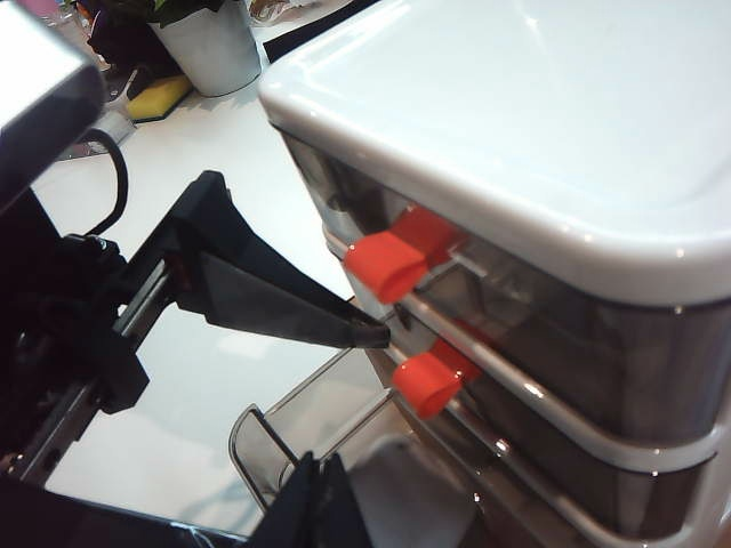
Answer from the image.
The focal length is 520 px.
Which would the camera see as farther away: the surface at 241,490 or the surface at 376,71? The surface at 241,490.
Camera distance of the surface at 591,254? Approx. 7.4 cm.
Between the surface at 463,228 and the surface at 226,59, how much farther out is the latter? Approx. 72.9 cm.
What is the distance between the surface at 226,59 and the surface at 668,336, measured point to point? Approx. 87.1 cm.
